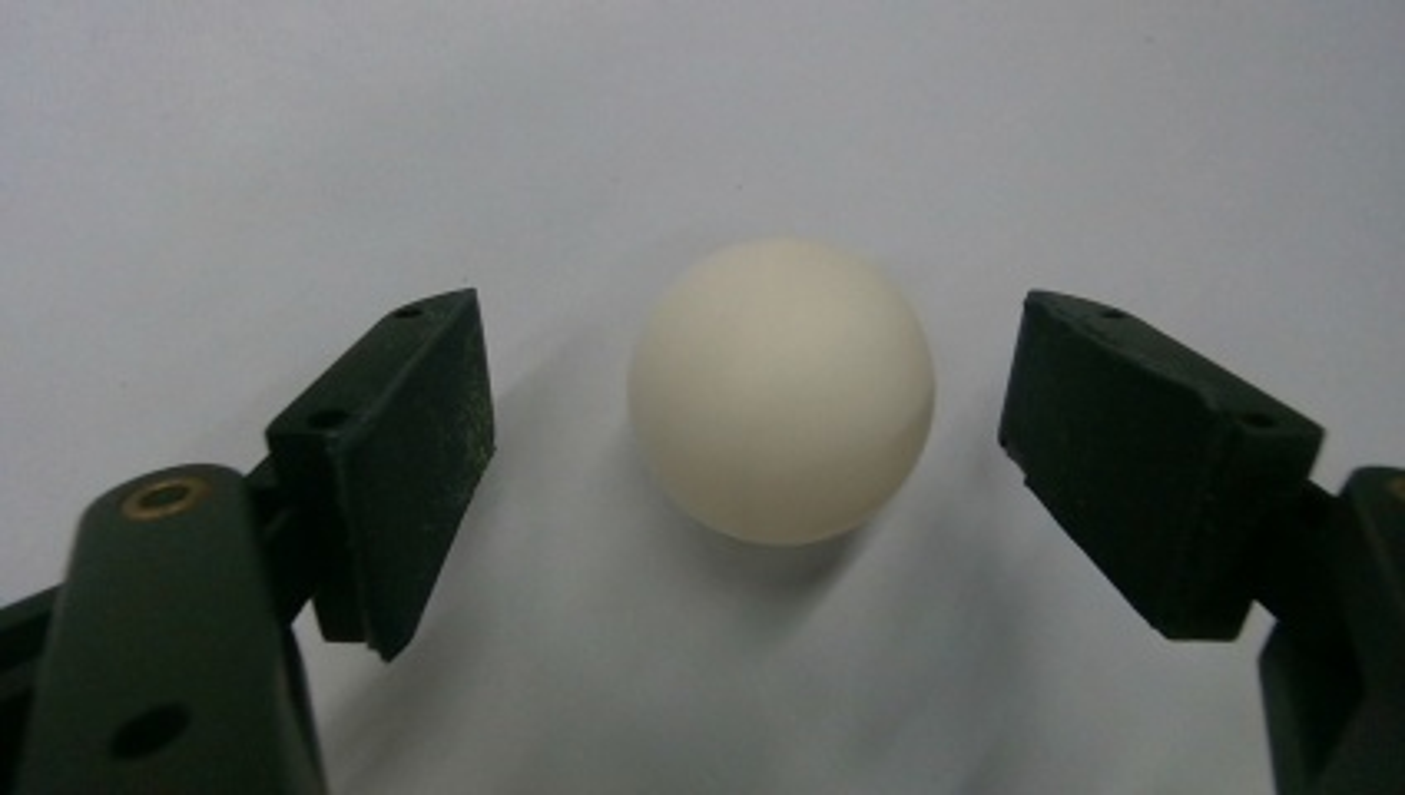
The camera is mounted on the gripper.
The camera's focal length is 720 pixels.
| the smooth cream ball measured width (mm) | 38 |
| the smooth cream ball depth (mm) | 81 |
